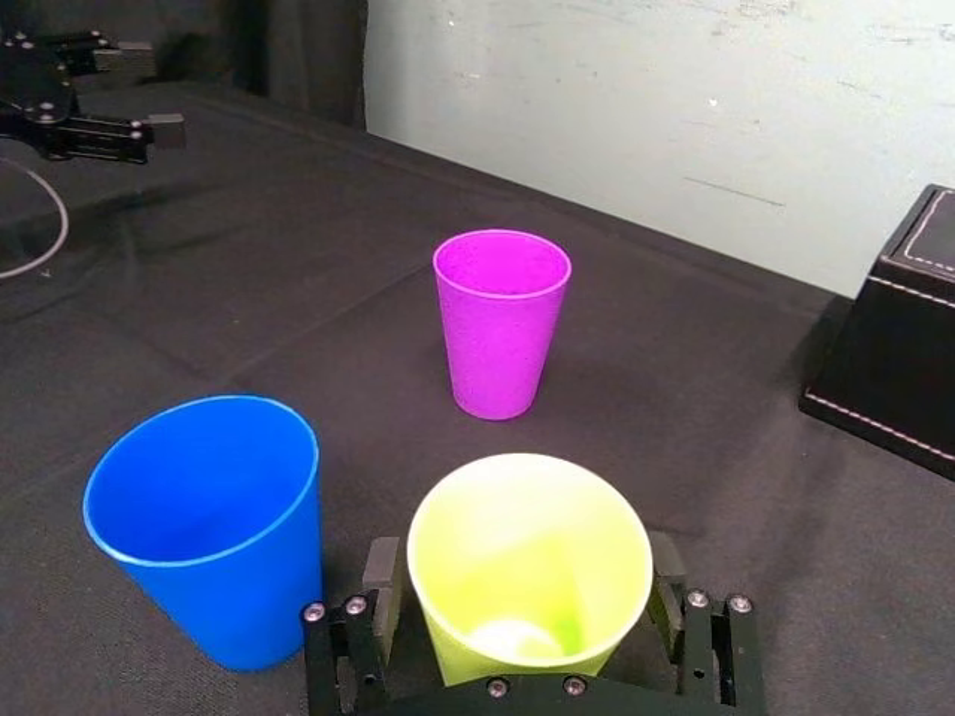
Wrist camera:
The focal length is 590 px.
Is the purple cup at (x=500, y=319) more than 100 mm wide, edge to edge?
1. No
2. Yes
1. No
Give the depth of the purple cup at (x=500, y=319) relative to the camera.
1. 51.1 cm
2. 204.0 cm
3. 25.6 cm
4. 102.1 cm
3. 25.6 cm
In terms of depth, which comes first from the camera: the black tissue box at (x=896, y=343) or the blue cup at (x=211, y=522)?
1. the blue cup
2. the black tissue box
1. the blue cup
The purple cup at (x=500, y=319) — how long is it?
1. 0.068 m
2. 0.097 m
2. 0.097 m
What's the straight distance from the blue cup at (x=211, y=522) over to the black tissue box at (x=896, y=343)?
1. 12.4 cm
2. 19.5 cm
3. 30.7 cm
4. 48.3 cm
3. 30.7 cm
